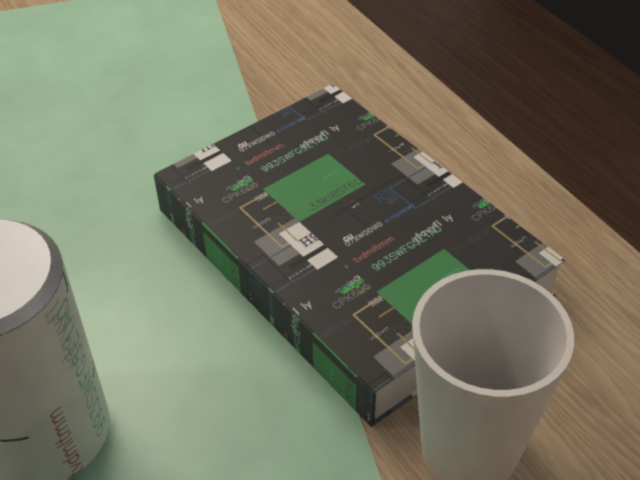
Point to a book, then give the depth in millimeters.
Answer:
[341, 237], 525 millimeters

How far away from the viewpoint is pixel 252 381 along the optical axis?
0.497 meters

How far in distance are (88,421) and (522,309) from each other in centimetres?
20.4

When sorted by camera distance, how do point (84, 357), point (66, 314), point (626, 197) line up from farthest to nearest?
1. point (626, 197)
2. point (84, 357)
3. point (66, 314)

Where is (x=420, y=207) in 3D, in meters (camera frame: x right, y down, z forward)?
(0.056, -0.018, 0.540)

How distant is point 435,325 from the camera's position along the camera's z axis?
429 millimetres

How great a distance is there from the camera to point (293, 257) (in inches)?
20.29

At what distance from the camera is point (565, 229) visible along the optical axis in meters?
0.570

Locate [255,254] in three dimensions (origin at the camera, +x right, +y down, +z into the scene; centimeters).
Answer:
(-3.5, 0.8, 51.7)

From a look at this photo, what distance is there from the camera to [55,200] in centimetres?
59.1

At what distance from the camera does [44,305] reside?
14.96 inches

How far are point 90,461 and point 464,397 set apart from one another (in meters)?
0.188

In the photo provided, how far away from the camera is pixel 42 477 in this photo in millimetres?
444

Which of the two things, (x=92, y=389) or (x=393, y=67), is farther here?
(x=393, y=67)

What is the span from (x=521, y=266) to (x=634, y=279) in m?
0.079

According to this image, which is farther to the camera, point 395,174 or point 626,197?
point 626,197

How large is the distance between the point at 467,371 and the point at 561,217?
157 millimetres

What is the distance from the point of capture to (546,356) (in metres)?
0.422
